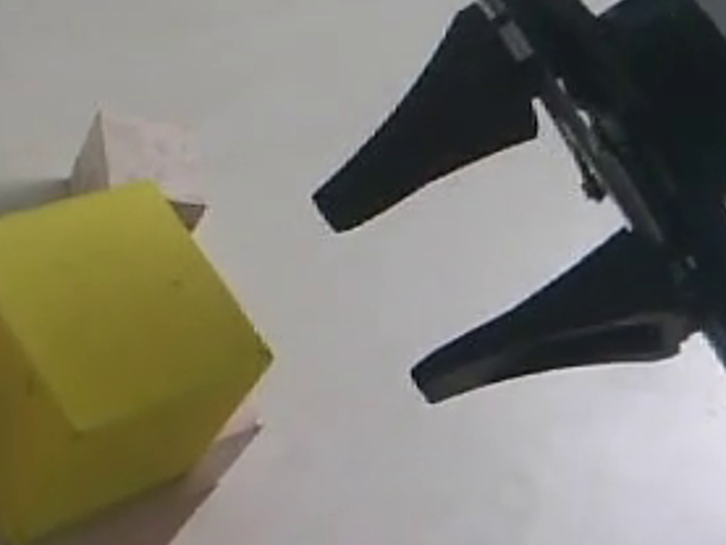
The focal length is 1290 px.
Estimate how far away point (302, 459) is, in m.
0.47
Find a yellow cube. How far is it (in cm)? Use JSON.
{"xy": [87, 352], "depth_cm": 29.0}
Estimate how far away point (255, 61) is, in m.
0.57
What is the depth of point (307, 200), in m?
0.54
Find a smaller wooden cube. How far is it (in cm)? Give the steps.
Location: (127, 150)
Edge pixels: (86, 147), (201, 183)
Span in the image = √((201 − 86)² + (183 − 147)²) = 121 px
True span ≈ 4.4 cm
Depth = focal length × true span / span in the image = 1290 × 4.4 / 121 = 46.9 cm
